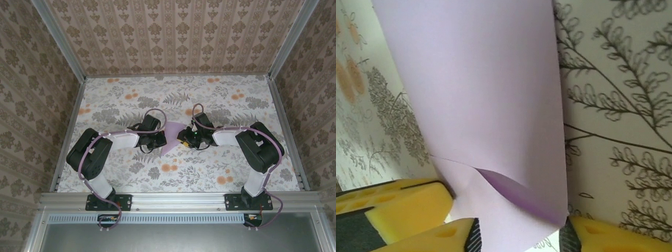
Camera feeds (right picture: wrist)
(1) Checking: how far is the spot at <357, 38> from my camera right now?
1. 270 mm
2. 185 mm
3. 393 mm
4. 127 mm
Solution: 2.
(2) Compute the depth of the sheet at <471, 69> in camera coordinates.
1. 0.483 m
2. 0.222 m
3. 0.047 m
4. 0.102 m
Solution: 4.
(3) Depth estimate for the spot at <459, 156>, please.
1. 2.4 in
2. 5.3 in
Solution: 2.
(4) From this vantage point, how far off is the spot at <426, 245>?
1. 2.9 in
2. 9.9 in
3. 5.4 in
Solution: 1.
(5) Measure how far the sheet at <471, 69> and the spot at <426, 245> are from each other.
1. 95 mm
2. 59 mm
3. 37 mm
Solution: 2.
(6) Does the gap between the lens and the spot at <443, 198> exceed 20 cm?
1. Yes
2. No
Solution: 2.
